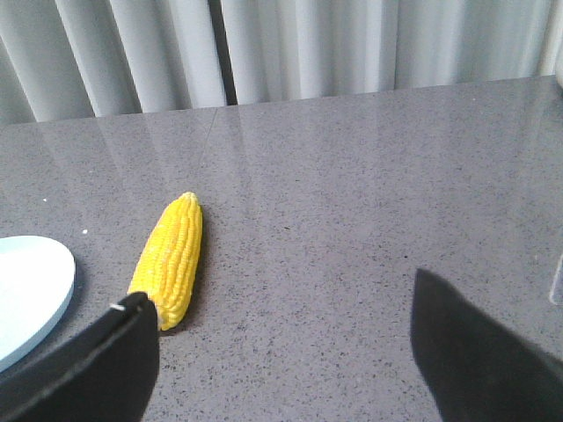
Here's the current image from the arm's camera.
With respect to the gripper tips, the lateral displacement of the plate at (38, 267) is 24.8 centimetres to the left.
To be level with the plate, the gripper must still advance 28.9 centimetres.
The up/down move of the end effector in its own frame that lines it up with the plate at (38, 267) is 14.7 centimetres down.
